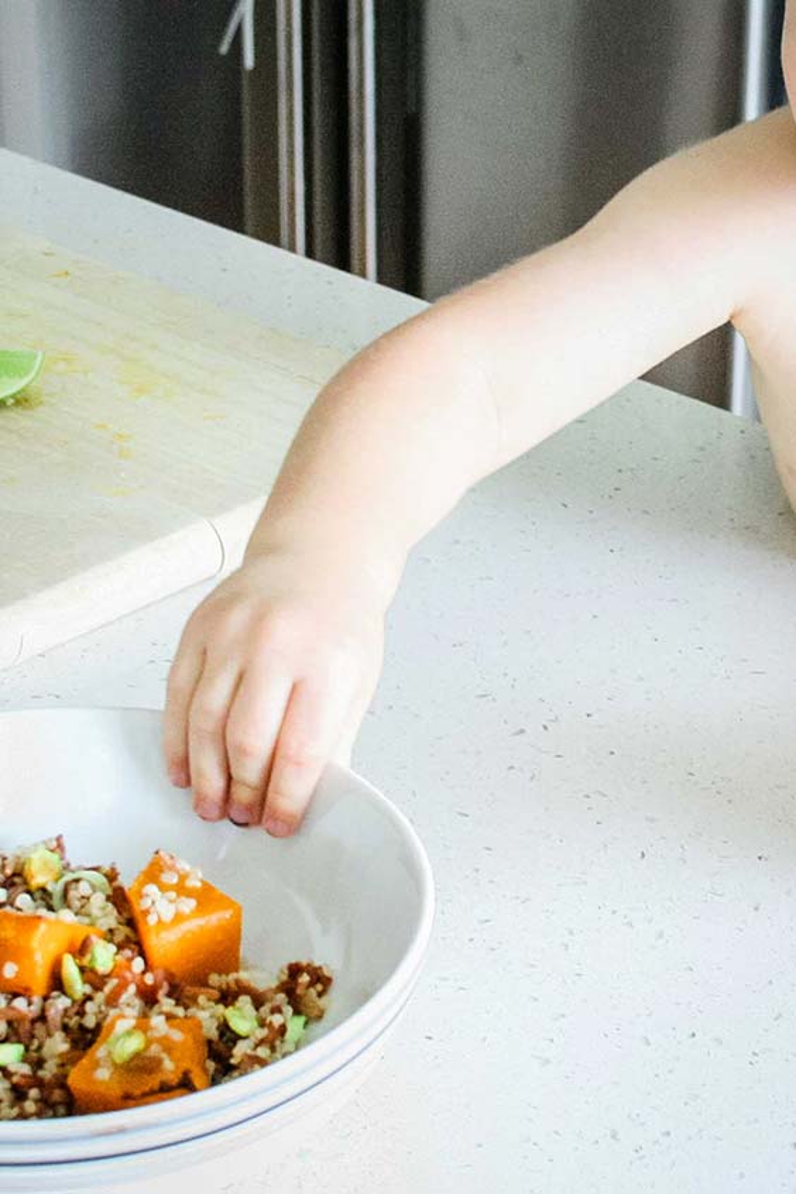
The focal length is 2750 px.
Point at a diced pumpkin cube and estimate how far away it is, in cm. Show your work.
Location: (140, 1067)
Edge pixels: (69, 1087), (203, 1043)
Size in the image = sqrt((203 - 69)^2 + (1087 - 1043)^2) = 141 px
True size ≈ 3.7 cm
Depth = focal length * true size / size in the image = 2750 * 3.7 / 141 = 72.2 cm
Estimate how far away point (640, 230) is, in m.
1.014
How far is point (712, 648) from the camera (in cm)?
100.2
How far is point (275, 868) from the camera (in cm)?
82.7
